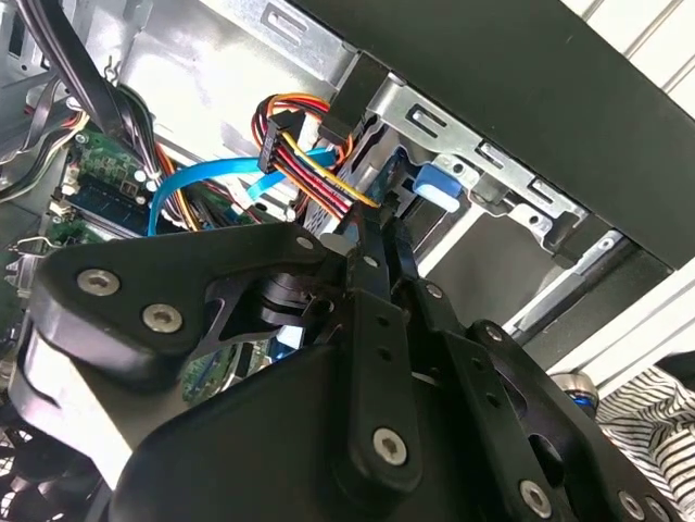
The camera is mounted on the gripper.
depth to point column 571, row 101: 11.7 cm.
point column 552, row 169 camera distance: 12.8 cm.
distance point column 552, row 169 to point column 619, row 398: 74.0 cm.
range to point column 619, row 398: 70.2 cm.
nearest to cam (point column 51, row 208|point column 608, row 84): Point column 608, row 84.
